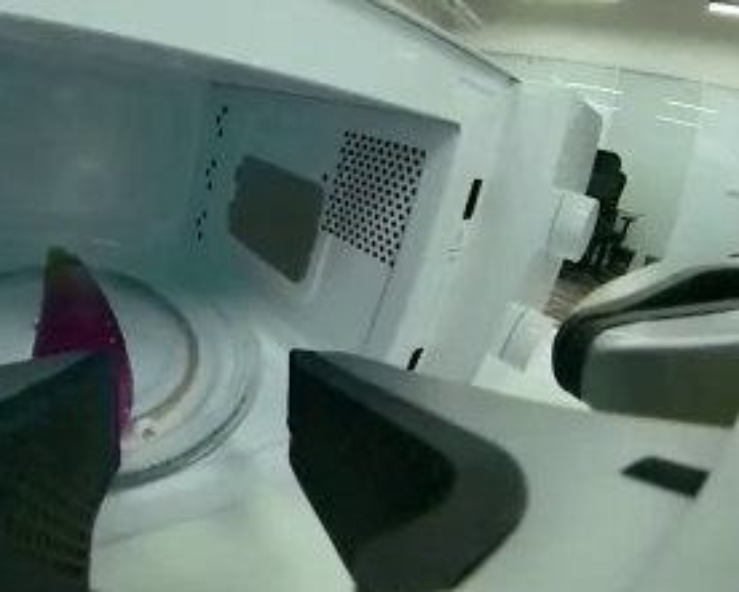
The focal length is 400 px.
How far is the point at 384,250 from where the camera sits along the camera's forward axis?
0.24m

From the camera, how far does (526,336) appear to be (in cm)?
28.1

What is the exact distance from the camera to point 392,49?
0.14 meters

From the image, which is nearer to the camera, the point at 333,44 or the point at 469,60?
the point at 333,44

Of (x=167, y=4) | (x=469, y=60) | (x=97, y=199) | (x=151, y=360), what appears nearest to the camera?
(x=167, y=4)

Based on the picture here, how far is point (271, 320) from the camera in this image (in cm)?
31.2

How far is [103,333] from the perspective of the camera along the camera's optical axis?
0.17m

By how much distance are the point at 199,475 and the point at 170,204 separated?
0.28 m

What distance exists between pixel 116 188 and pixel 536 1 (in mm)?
6074

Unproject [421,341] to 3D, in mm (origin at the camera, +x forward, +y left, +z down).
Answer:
(269, -32, 28)

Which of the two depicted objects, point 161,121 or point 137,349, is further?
point 161,121

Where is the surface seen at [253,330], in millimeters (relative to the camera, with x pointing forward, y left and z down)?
(303, 84, 28)

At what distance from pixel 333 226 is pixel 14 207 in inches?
11.10

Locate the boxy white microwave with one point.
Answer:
(20,20)

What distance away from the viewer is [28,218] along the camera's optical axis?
10.67 inches

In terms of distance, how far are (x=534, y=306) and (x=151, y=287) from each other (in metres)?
0.29

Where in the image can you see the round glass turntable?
[215, 362]

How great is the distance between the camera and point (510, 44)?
16.167ft

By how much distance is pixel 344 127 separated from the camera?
24.5 cm
